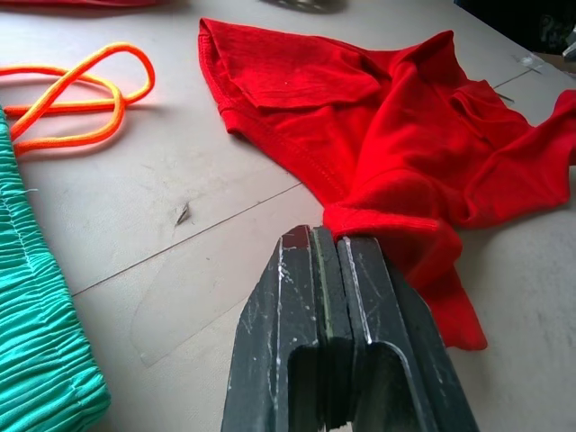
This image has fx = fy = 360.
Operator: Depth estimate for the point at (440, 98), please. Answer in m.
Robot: around 0.309 m
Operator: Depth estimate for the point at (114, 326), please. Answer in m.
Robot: around 0.129 m
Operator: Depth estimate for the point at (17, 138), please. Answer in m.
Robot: around 0.165 m
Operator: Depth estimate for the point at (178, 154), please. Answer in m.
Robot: around 0.196 m
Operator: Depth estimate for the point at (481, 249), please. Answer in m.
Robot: around 0.215 m
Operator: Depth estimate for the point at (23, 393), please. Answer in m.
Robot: around 0.084 m
